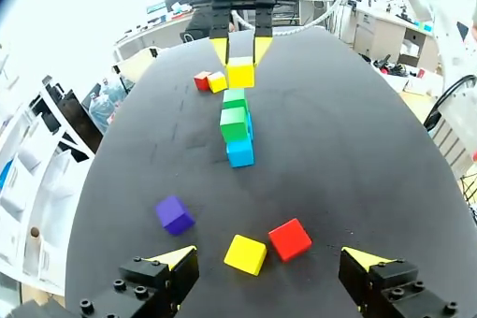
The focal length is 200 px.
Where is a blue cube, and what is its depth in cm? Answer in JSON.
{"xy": [238, 151], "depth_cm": 23.7}
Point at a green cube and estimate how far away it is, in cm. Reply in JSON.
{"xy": [233, 122], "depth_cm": 22.0}
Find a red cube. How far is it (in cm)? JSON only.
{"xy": [289, 238], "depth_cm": 17.8}
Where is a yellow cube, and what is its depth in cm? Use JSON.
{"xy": [245, 255], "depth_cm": 17.1}
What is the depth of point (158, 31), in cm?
202.3
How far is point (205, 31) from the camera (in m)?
1.434
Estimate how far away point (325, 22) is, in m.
2.040
